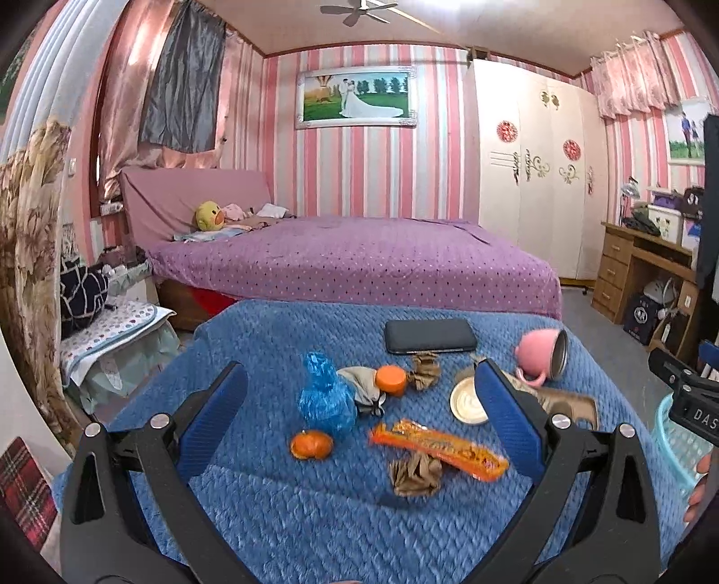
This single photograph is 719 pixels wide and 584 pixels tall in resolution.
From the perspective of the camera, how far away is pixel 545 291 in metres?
0.98

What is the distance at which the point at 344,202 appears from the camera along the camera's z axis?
2953 millimetres

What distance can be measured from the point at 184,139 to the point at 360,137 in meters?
1.83

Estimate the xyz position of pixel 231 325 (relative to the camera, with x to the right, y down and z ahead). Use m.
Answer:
(-0.240, 0.074, 0.482)

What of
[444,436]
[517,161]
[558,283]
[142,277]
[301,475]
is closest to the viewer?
[301,475]

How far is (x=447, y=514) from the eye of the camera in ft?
0.56

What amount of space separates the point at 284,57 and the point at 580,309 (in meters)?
4.06

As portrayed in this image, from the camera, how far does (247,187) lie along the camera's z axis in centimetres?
251.8

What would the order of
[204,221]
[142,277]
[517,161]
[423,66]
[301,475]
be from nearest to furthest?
[301,475]
[142,277]
[204,221]
[517,161]
[423,66]

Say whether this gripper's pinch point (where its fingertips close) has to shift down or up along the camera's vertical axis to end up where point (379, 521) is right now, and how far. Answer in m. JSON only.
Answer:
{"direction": "down", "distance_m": 0.159}

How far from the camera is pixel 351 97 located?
2.53 meters

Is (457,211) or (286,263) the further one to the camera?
(457,211)

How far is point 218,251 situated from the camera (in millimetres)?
1259

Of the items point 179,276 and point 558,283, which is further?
point 179,276

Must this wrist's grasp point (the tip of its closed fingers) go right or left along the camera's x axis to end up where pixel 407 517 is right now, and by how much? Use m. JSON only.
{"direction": "right", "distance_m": 0.041}

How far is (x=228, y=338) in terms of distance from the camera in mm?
438

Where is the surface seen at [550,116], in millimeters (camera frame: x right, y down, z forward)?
(1818, -1614, 1799)

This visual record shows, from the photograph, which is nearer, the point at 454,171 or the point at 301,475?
the point at 301,475

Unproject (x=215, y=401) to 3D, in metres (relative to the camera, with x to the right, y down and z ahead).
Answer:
(-0.047, 0.038, 0.076)

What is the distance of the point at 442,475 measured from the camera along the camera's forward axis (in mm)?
215

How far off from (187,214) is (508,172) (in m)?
2.62

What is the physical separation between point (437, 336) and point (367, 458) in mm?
251

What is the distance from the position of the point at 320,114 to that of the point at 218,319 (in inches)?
113.95

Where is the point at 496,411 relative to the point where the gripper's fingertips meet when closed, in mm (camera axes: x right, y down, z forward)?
(50, 11, -47)

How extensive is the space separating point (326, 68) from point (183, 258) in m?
2.67

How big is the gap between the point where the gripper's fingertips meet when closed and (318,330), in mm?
361

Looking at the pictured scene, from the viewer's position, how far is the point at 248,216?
2368 mm
